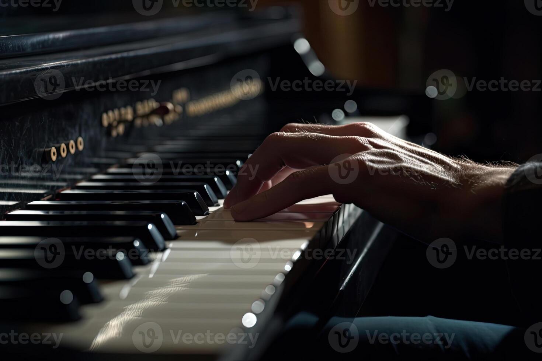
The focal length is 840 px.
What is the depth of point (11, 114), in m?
0.472
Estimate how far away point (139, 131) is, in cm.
64.9
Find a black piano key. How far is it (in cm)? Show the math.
Location: (97, 215)
Opposite edges: (8, 214), (172, 223)
Size in the image = sqrt((172 - 8)**2 + (223 - 214)**2) = 164 px
True size ~ 9.0 cm
Distance from the camera = focal length * true size / size in the image = 840 * 9.0 / 164 = 46.1 cm
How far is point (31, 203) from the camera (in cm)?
48.7
